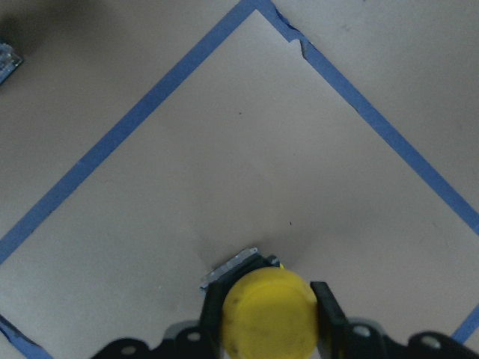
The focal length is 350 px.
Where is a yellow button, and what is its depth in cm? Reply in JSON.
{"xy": [270, 307], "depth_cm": 13.2}
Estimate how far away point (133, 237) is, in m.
0.20
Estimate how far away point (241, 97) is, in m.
0.21
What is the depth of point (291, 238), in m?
0.21
